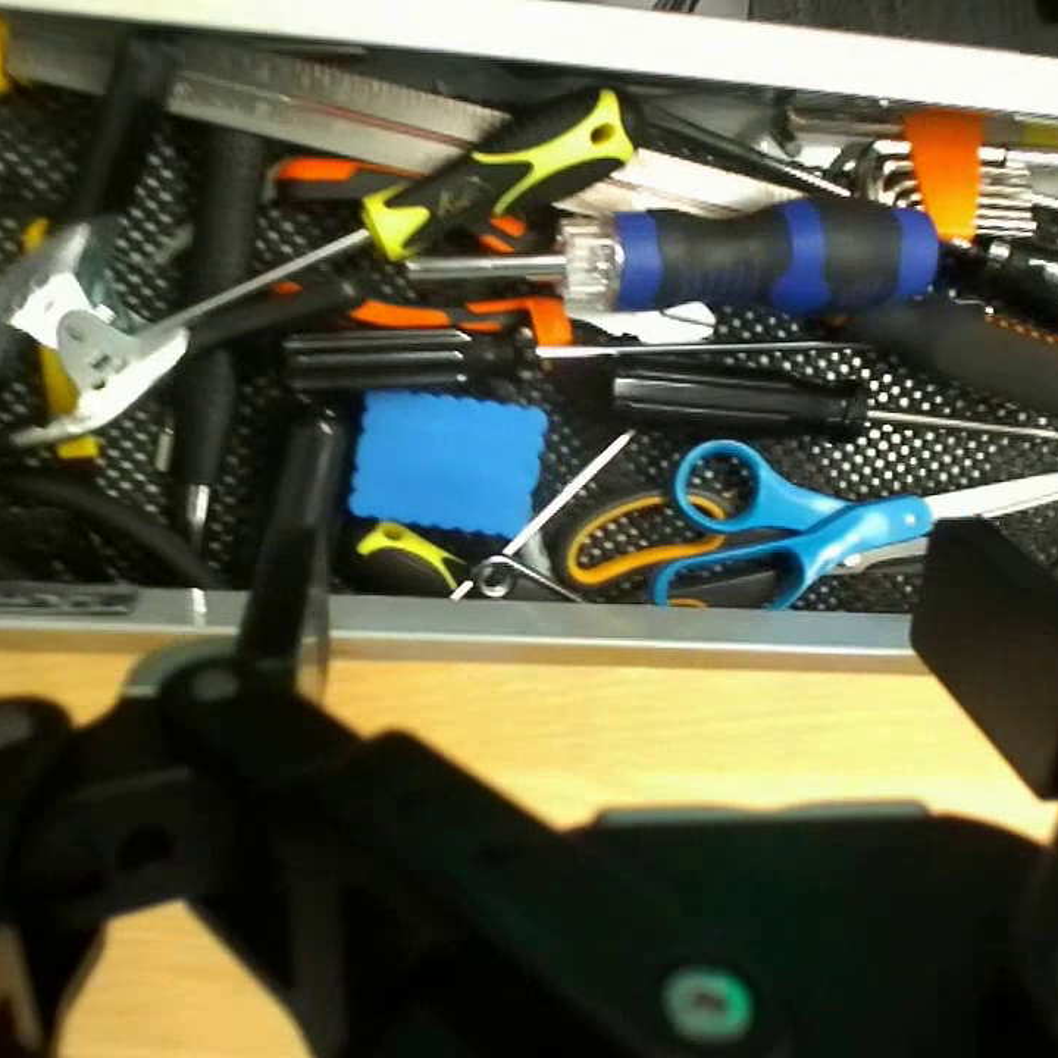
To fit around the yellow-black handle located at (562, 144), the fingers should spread 2.8 cm.
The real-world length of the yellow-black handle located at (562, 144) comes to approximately 10.4 cm.
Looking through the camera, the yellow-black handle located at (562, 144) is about 38.4 cm away.
